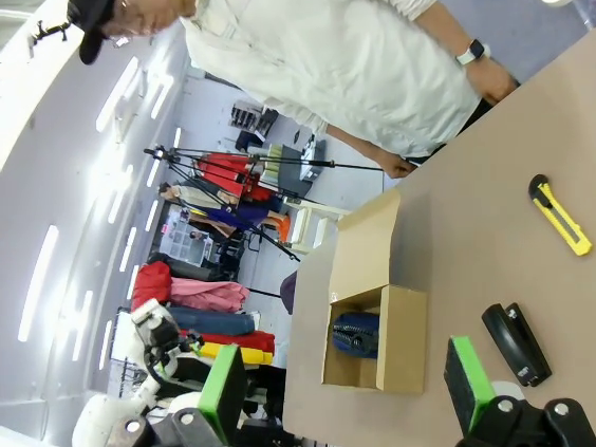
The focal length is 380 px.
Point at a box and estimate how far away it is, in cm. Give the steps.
Position in the image: (360, 286)
Endpoints: (372, 389), (382, 196)
Size in pixels = sqrt((382 - 372)^2 + (389 - 196)^2) = 193 px
Real size ≈ 40.4 cm
Distance from the camera = focal length * real size / size in pixels = 380 * 40.4 / 193 = 79.5 cm
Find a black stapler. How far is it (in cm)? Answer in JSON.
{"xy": [508, 327], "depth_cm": 44.4}
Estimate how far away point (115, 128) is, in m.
4.121
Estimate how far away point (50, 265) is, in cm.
303.0
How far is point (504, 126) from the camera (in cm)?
58.1
